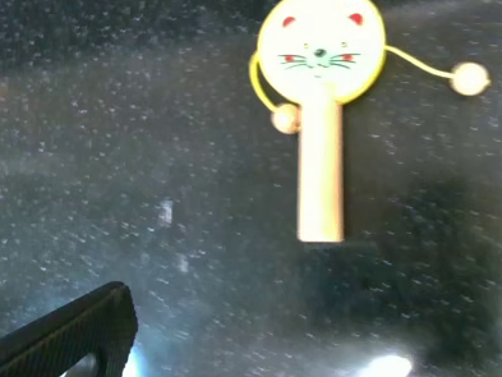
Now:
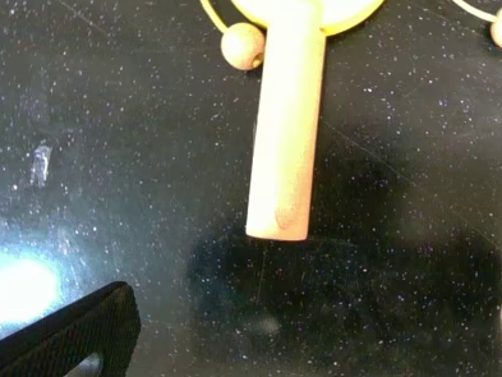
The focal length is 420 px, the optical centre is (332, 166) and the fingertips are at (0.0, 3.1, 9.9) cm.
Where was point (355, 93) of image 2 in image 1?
[367, 140]
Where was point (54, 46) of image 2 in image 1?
[170, 135]
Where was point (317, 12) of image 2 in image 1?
[331, 90]
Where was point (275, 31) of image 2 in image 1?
[305, 106]
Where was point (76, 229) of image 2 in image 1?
[191, 254]
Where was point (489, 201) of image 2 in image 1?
[473, 203]
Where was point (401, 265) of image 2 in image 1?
[414, 257]
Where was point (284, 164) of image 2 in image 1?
[320, 191]
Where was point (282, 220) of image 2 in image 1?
[322, 228]
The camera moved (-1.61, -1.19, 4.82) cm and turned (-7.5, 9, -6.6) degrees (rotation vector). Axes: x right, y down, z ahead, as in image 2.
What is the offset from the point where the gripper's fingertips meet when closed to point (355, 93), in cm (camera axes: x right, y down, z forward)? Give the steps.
Match in image 1: (367, 140)
Lens distortion: small
With the camera's turn undone = (367, 140) rotated by (7.5, -9, 6.6) degrees = (307, 85)
Disparity in x = 307 - 355 = -48 px
Pixels from centre = 307 - 332 = -25 px
Depth = (focal length × move right - pixels from centre × move ahead) / disparity = (420 × (-1.61) - (-25) × 4.82) / (-48) = (-676.2 - (-120.5)) / (-48) = -555.7 / (-48) = 11.6 cm
Right of the camera = (x - centre x) × depth / focal length = (355 - 332) × 11.6 / 420 = 0.6 cm
Down from the camera = (y - centre y) × depth / focal length = (93 - 166) × 11.6 / 420 = -2.0 cm
From the fingertips = (right, down, depth) - fingertips = (0.6, -2.0, 11.6) - (0.0, 3.1, 9.9) = (0.6, -5.1, 1.7) cm
Between the fingers? no
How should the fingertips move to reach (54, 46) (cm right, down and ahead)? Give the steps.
Match in image 1: (170, 135)
Lens distortion: small
With the camera's turn undone = (170, 135) rotated by (7.5, -9, 6.6) degrees = (93, 50)
Disparity in x = 93 - 54 = 39 px
Pixels from centre = 93 - 332 = -239 px
Depth = (focal length × move right - pixels from centre × move ahead) / disparity = (420 × (-1.61) - (-239) × 4.82) / 39 = (-676.2 - (-1151.98)) / 39 = 475.78 / 39 = 12.2 cm
Right of the camera = (x - centre x) × depth / focal length = (54 - 332) × 12.2 / 420 = -8.1 cm
Down from the camera = (y - centre y) × depth / focal length = (46 - 166) × 12.2 / 420 = -3.5 cm
From the fingertips = (right, down, depth) - fingertips = (-8.1, -3.5, 12.2) - (0.0, 3.1, 9.9) = (-8.1, -6.6, 2.3) cm
Between the fingers? no
